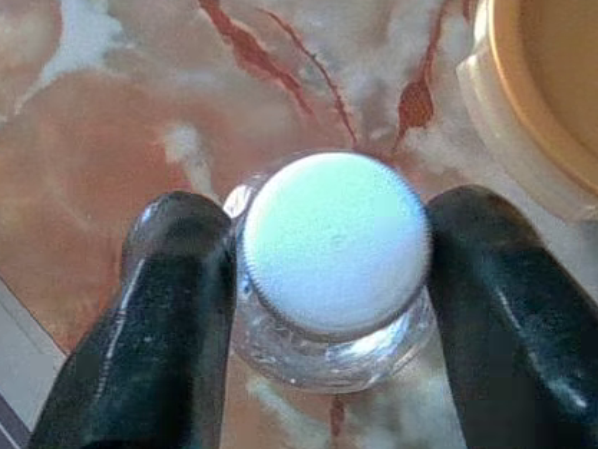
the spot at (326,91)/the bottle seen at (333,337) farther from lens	spot at (326,91)
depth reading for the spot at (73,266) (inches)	8.5
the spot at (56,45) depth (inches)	9.2
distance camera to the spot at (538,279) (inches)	2.8
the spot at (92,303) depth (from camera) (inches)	8.4
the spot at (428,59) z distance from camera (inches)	9.1
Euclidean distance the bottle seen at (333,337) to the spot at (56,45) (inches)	7.9
